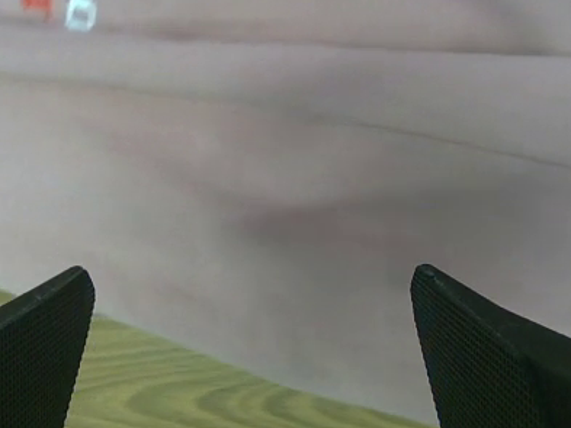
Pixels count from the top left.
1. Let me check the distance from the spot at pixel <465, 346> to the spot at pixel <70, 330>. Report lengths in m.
0.087 metres.
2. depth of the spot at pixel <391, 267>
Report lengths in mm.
197 millimetres.
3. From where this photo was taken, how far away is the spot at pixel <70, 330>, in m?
0.132 metres.
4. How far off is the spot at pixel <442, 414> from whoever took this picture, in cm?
12.7 centimetres.
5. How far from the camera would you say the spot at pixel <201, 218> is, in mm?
212 millimetres.
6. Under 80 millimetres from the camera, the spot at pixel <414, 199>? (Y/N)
N.
